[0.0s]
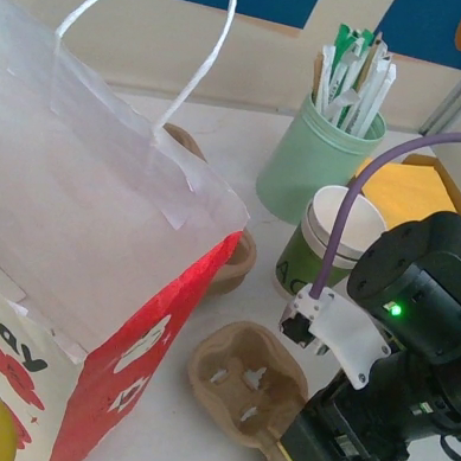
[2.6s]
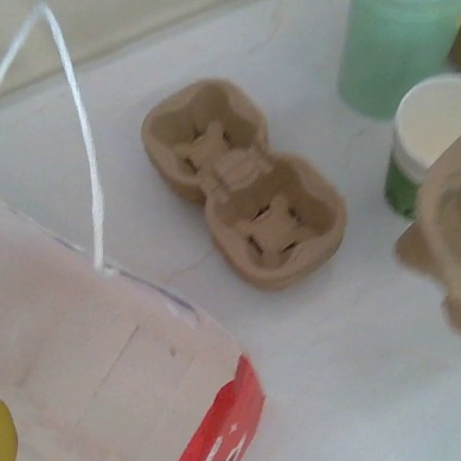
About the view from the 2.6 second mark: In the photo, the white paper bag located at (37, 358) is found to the left of the gripper.
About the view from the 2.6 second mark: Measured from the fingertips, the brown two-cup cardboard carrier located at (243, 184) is 32.8 cm away.
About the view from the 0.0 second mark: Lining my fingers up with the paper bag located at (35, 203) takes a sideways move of 15.3 cm left.
